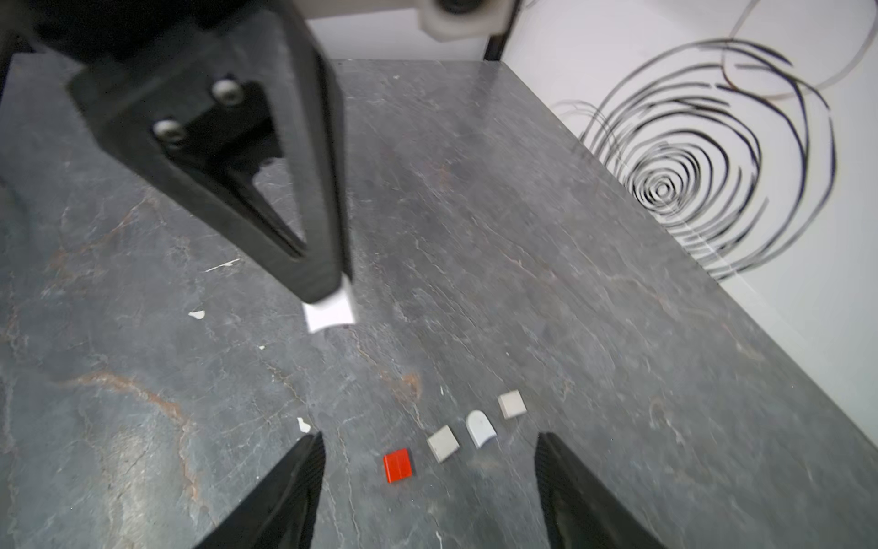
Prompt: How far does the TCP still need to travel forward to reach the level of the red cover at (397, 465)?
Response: 2.8 in

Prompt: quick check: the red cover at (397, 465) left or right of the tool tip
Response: left

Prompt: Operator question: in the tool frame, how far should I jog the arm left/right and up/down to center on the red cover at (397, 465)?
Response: 0.9 in left; 4.5 in down

